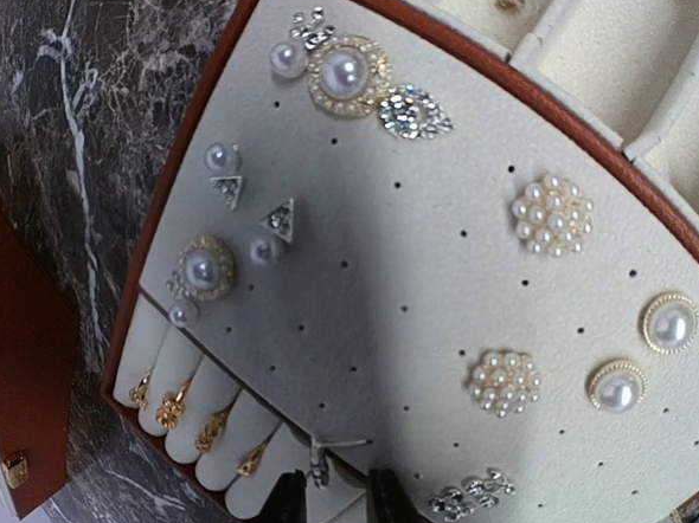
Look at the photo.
- If the gripper moved a little to the left in this view, would it get closer to the tiny silvery stud near x=671, y=318?
A) yes B) no
- B
- If an outpainting tool extended the scene outward past the tiny sparkly stud near x=505, y=382, away from the tiny silvery stud near x=671, y=318, which border would grow, left or right?
A) right B) left
- B
